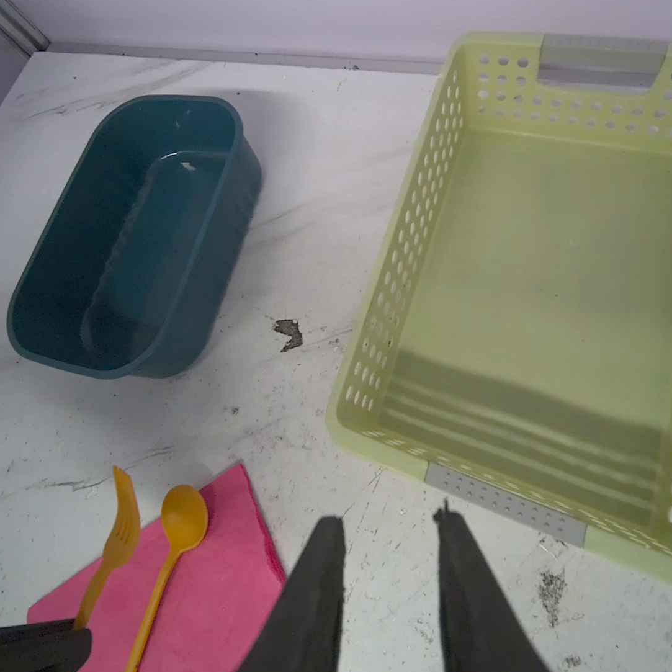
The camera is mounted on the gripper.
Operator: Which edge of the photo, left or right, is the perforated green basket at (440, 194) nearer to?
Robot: right
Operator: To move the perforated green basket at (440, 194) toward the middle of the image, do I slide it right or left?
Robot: left
